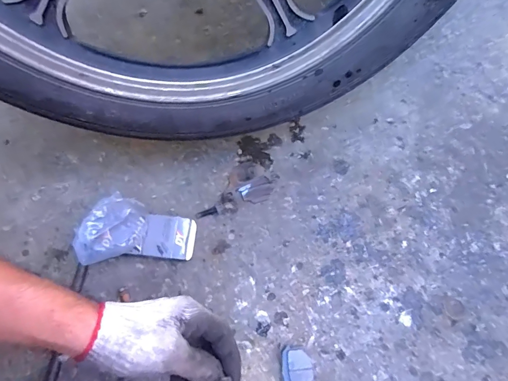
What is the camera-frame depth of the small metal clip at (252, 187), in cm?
49.5
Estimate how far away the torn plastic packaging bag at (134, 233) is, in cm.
45.3
